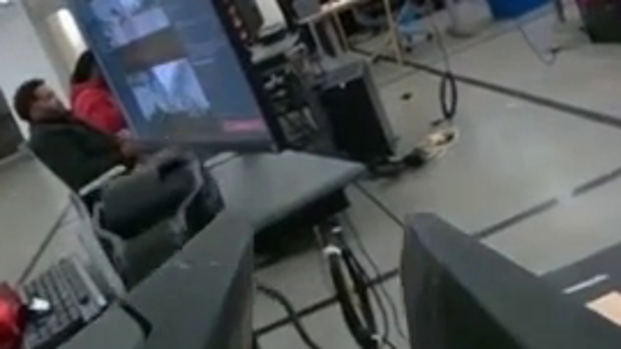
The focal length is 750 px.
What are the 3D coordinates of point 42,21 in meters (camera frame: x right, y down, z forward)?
(-1.902, -1.081, 5.125)

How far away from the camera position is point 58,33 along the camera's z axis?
5.173 metres

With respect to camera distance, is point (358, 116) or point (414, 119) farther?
point (414, 119)

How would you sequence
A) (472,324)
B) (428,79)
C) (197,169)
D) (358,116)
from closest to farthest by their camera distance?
(472,324) → (197,169) → (358,116) → (428,79)

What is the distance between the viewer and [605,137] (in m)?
3.788

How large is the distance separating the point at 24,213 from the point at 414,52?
334.9 centimetres

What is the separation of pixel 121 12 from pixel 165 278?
132.8cm

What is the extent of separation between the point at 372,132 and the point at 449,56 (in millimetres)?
2042

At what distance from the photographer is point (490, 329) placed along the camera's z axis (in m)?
0.076

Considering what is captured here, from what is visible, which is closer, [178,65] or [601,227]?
[178,65]

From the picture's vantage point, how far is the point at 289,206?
1257 millimetres

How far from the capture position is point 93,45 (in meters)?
1.580

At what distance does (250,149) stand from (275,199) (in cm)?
18.7

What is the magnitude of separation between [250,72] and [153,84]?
39.7 centimetres

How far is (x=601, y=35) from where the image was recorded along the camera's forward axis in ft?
17.369

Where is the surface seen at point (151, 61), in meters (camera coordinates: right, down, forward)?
(-0.286, -0.203, 1.317)

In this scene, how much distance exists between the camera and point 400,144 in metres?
4.837

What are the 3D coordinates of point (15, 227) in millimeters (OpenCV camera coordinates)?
(-2021, 361, 5024)

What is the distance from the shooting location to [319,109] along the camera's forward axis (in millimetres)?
4676

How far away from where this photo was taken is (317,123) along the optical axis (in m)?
4.729

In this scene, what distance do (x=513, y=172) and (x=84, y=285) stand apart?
2.827 metres

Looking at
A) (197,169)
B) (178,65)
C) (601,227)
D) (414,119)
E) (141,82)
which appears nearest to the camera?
(197,169)

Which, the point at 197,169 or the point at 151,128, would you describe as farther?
the point at 151,128
